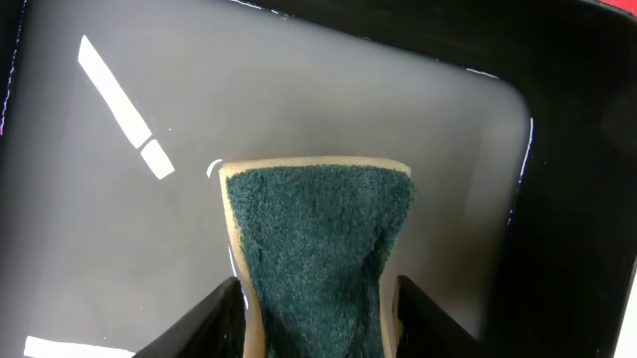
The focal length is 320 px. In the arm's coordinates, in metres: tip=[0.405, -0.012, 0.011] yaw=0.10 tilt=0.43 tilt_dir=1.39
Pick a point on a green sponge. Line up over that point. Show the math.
Green sponge: at (319, 213)
Where the gripper would land: (315, 293)
Error right in the picture: about 0.000 m
Error up in the picture: about 0.025 m
Picture right, in the arm's axes = (cos(yaw), sin(yaw)) = (cos(0.10), sin(0.10)) = (0.995, 0.100)
Picture up, in the arm's axes = (-sin(yaw), cos(yaw)) = (-0.100, 0.995)
Move = error right * picture right + error up * picture up = 0.000 * (0.995, 0.100) + 0.025 * (-0.100, 0.995) = (-0.003, 0.025) m
Goal = tip + move = (0.405, -0.012) + (-0.003, 0.025) = (0.402, 0.013) m
Distance to move = sqrt((-0.003)^2 + 0.025^2) = 0.025 m
Already lined up (within 0.02 m)? 0.025 >= 0.02, so no
